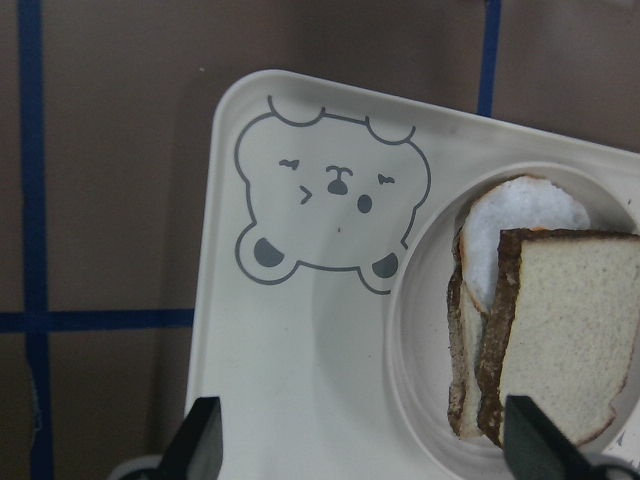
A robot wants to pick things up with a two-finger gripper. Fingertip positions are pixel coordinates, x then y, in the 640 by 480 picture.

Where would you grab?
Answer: [[392, 443], [428, 414]]

